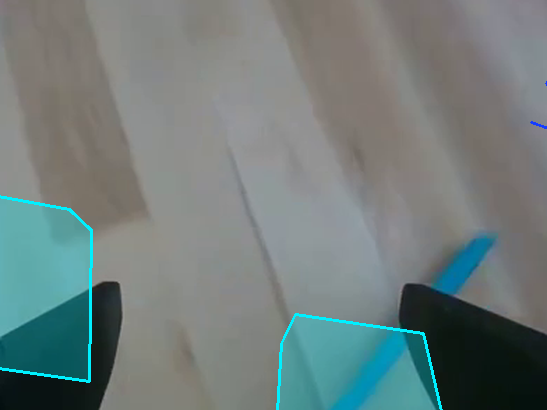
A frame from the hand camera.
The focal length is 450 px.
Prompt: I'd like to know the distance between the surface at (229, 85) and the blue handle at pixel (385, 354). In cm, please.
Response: approximately 14.0 centimeters

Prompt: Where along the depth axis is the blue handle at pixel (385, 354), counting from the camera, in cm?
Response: approximately 19.0 centimeters

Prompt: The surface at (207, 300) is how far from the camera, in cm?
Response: approximately 20.2 centimeters

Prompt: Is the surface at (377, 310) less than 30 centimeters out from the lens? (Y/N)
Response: Y

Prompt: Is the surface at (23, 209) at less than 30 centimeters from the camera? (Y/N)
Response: Y

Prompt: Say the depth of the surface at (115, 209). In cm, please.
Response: approximately 20.9 centimeters

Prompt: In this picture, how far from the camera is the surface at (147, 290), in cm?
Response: approximately 20.3 centimeters

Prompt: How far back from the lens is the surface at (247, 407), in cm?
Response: approximately 19.1 centimeters

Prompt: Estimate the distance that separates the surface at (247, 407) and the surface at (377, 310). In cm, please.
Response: approximately 6.9 centimeters

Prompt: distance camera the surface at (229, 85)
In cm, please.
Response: approximately 21.9 centimeters

